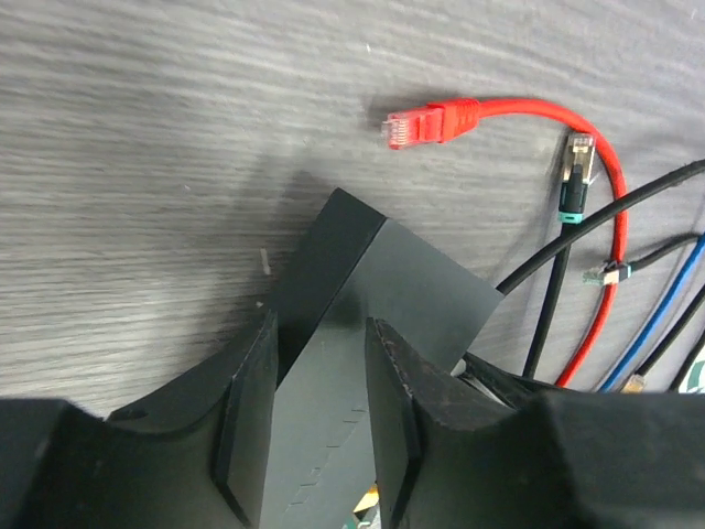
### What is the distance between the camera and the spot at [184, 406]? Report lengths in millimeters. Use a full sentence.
The estimated depth of the spot at [184, 406] from the camera is 75 mm.

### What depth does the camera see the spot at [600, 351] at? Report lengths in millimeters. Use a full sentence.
From where the picture was taken, the spot at [600, 351] is about 374 mm away.

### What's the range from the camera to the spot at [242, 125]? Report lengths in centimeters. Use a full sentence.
The depth of the spot at [242, 125] is 14.5 cm.

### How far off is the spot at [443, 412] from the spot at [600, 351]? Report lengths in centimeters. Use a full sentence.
The segment joining the spot at [600, 351] and the spot at [443, 412] has a length of 35.2 cm.

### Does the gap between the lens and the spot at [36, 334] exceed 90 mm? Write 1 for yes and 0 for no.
1

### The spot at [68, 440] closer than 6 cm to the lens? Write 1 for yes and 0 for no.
1

